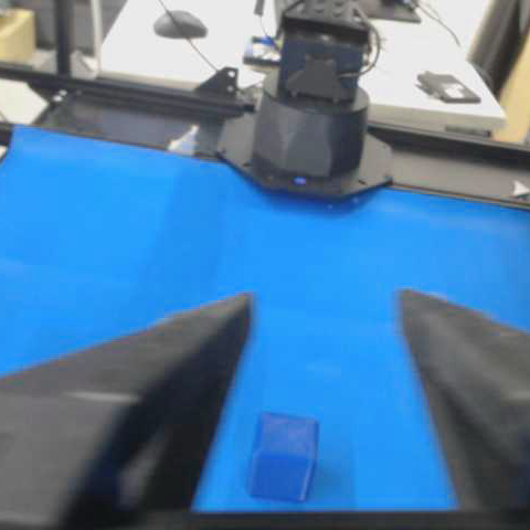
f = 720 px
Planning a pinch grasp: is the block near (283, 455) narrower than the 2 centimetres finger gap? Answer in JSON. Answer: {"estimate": false}
